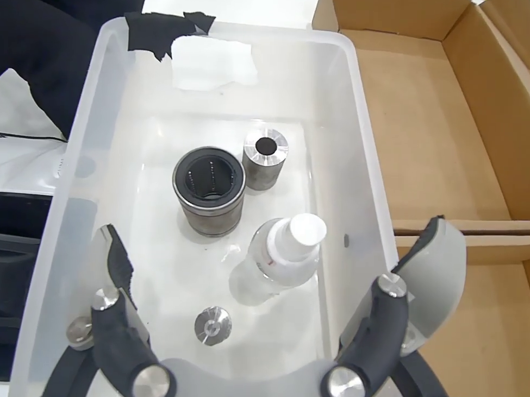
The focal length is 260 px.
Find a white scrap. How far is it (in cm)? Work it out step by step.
Pixel: (213, 66)
Endpoints: (172, 64), (254, 64)
Span in the image = 254 - 172 = 82 px
True span: about 7.1 cm
Distance from the camera = focal length * true span / span in the image = 260 * 7.1 / 82 = 22.5 cm
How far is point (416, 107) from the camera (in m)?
0.32
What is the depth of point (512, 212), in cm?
27.3
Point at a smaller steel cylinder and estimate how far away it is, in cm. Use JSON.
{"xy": [266, 158], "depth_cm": 21.4}
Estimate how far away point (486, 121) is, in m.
0.30
